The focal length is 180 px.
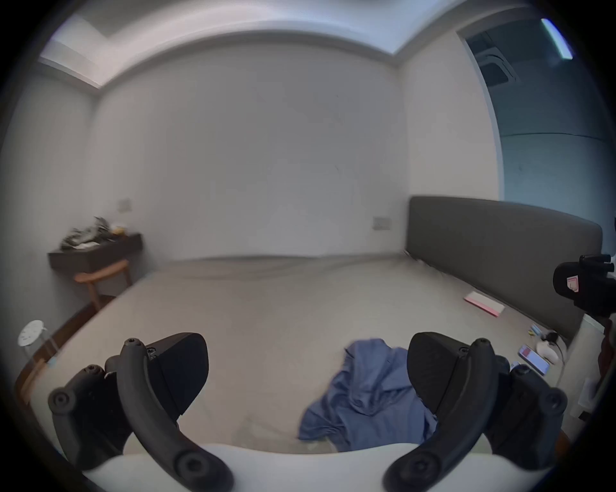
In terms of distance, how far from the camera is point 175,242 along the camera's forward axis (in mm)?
1169

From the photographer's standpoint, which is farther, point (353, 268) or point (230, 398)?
point (353, 268)

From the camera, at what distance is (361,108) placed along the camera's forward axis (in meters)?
1.162

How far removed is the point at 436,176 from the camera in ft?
3.541

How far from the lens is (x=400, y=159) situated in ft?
4.334

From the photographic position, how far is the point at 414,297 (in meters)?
0.757

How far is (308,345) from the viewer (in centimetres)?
50.8

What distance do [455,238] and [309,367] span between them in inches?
44.25

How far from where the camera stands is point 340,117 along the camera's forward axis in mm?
1161

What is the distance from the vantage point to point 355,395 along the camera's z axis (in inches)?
11.90

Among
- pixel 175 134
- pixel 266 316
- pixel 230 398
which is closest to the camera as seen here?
pixel 230 398

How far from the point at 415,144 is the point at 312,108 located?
904 millimetres

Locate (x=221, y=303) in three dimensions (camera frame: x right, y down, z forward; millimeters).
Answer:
(-375, 245, 710)

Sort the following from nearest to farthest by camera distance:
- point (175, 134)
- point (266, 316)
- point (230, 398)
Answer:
point (230, 398) < point (266, 316) < point (175, 134)

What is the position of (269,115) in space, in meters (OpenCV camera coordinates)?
(-0.277, -0.944, 1.075)

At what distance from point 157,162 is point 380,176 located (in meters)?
1.781

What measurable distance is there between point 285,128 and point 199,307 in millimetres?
1233

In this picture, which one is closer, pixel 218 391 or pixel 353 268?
pixel 218 391

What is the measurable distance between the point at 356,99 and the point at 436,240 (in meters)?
1.274

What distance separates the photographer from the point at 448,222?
3.185 feet

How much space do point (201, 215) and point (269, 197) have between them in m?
0.520

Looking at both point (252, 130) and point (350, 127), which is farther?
point (350, 127)

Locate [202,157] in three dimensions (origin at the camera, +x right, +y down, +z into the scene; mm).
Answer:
(-758, -643, 1063)
